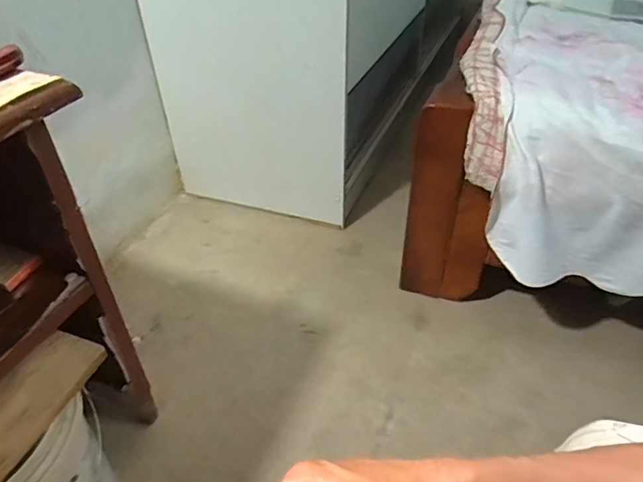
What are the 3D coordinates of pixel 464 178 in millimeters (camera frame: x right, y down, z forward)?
(269, -116, 931)

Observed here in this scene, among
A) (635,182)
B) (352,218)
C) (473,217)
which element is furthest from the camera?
(352,218)

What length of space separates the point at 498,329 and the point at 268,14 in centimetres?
88.5

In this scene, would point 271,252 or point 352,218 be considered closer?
point 271,252

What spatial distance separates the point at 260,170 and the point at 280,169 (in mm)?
68

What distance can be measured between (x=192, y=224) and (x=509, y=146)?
831mm

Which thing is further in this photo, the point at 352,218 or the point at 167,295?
the point at 352,218

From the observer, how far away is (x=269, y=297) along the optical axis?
3.744ft

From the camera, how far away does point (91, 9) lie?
41.84 inches

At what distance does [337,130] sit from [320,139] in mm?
60

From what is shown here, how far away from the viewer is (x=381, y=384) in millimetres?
971

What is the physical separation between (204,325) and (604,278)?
0.834 m

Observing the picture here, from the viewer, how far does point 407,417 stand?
0.915m

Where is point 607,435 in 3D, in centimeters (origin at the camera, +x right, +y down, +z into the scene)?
(22.9, 15.7, 38.7)

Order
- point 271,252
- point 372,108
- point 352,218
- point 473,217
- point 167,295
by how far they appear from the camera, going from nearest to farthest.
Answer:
point 473,217 → point 167,295 → point 271,252 → point 352,218 → point 372,108

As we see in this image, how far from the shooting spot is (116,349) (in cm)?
76.0

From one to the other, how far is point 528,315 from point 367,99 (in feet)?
2.673

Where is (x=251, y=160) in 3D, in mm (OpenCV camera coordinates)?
(-204, -230, 1372)

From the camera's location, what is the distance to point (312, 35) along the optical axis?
42.39 inches

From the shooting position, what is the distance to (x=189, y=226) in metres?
1.301

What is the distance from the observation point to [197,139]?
138.0cm

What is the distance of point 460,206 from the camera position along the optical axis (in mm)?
988

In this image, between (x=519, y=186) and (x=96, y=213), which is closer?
(x=519, y=186)
